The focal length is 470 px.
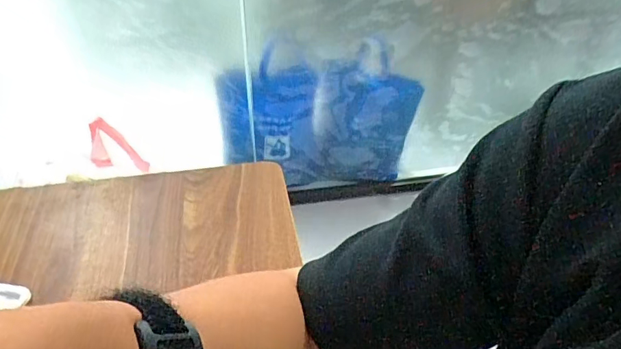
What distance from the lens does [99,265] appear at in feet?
1.542

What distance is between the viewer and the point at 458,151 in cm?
152.0

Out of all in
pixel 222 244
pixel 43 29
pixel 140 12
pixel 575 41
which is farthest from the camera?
pixel 575 41

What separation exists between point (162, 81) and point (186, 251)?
0.902 metres

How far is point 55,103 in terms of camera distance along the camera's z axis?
1399mm

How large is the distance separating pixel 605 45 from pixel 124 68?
54.67 inches

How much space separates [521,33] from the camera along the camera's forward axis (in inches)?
50.33

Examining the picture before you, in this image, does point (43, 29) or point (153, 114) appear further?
point (153, 114)

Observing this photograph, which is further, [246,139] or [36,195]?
[246,139]

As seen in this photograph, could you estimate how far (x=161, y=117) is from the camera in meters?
1.430

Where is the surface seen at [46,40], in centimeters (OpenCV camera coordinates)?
(-70.3, -35.8, 124.1)

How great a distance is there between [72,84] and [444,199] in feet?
4.376

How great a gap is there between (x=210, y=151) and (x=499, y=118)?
95.3 cm

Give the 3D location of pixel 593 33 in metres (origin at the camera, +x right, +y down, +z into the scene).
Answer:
(0.825, -0.410, 1.357)

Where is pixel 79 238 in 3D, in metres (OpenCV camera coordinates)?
(-0.248, 0.068, 0.499)

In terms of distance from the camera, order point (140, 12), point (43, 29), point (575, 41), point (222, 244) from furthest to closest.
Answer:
point (575, 41) → point (43, 29) → point (140, 12) → point (222, 244)

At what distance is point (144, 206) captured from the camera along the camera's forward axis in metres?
0.532

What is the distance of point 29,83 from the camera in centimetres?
134.7

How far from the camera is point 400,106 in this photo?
141.0 centimetres

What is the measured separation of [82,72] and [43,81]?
0.136m

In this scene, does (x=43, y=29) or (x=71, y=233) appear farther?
(x=43, y=29)

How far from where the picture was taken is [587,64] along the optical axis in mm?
1410

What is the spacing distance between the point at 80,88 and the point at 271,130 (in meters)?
0.571
